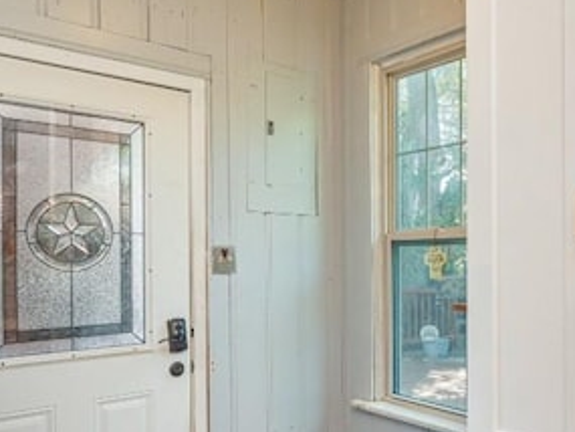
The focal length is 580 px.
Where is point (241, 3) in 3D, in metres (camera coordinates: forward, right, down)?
(2.84, -0.19, -0.98)

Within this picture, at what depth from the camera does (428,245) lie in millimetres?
2664

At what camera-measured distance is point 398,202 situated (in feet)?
9.36

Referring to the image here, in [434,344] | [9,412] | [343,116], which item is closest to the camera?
[9,412]

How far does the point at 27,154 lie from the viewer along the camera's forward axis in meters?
2.32

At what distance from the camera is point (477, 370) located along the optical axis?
4.65 feet

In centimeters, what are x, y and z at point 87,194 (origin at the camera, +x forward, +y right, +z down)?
(241, -76, -7)

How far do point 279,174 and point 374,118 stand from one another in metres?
0.55

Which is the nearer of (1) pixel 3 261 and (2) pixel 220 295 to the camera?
(1) pixel 3 261

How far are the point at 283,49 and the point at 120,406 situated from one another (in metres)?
1.80

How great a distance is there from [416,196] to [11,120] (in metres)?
1.69

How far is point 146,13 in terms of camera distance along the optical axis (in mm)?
2591

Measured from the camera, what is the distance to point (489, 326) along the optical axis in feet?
4.56

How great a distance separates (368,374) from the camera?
9.35ft

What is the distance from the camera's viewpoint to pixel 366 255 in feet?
9.50

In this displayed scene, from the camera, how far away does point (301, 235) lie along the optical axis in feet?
9.67

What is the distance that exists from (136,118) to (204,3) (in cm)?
63

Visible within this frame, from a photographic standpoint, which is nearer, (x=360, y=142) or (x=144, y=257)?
(x=144, y=257)

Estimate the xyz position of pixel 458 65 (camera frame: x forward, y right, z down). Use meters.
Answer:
(2.61, 0.79, -0.68)

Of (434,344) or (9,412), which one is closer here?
(9,412)

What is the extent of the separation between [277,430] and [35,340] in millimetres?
1168

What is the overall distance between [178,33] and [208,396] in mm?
1593

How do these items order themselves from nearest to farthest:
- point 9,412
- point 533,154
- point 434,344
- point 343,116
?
point 533,154 < point 9,412 < point 434,344 < point 343,116
